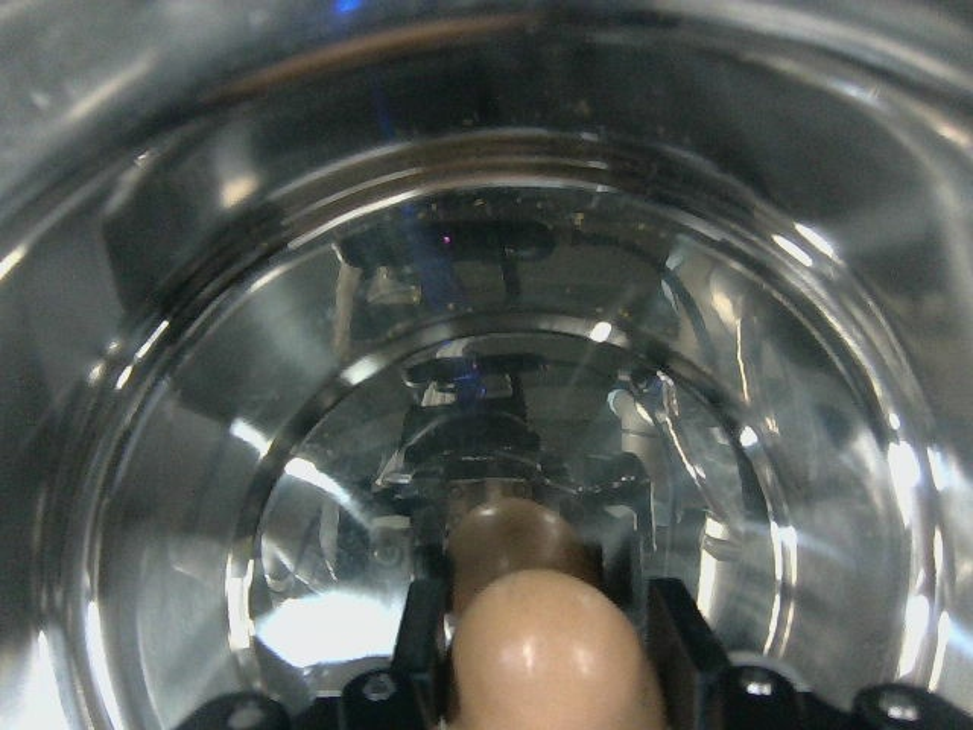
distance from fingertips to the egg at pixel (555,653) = 3.6 centimetres
